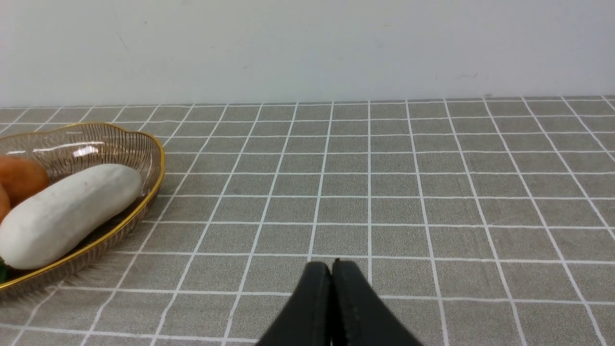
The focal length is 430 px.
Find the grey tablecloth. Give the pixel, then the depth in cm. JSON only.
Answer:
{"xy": [394, 211], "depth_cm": 38.7}

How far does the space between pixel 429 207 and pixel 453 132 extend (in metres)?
0.134

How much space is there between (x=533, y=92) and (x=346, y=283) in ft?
1.778

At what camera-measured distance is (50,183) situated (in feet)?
1.478

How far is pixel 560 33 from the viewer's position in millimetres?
507

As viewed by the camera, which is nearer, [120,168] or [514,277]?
[514,277]

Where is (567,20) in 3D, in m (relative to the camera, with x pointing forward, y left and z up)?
(0.497, -0.285, 0.183)

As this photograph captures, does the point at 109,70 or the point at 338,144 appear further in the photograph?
the point at 109,70

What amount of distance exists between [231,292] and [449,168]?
243mm

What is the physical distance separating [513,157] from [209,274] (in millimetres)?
313

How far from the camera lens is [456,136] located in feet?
1.570

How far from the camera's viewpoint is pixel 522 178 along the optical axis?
1.349 feet

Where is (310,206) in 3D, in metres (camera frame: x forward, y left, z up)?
(0.399, 0.006, -0.024)

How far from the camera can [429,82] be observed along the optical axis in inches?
21.95

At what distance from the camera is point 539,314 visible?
291mm

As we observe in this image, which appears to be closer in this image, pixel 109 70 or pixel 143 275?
pixel 143 275

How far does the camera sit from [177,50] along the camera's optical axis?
1.856ft

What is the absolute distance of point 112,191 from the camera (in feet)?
1.253
